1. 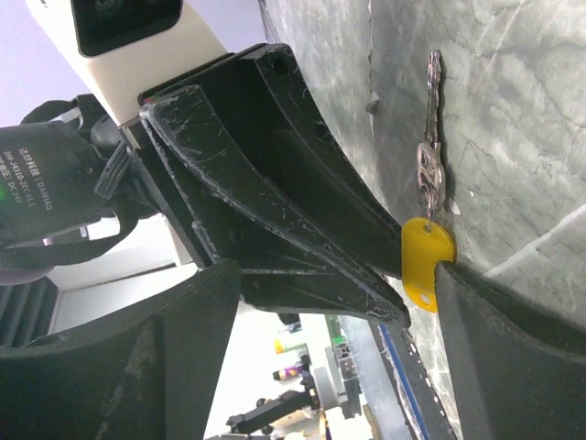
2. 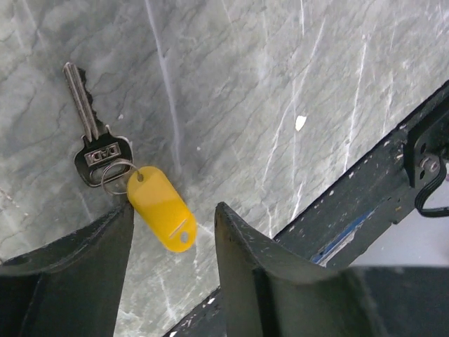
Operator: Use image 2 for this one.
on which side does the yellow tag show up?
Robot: left
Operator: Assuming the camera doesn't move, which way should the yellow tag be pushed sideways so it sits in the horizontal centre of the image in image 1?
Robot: left
